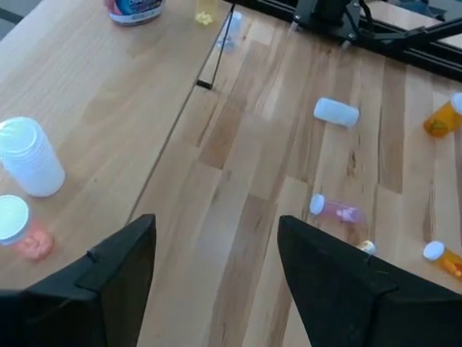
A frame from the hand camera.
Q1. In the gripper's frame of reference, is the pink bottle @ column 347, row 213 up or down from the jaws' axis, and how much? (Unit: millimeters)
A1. 138 down

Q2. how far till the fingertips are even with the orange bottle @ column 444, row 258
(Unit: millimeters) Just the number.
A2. 250

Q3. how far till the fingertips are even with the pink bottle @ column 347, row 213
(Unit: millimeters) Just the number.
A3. 286

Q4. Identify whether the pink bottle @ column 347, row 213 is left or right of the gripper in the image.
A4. right

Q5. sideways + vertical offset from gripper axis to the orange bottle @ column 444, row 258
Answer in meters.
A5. 0.318 to the right, 0.186 down

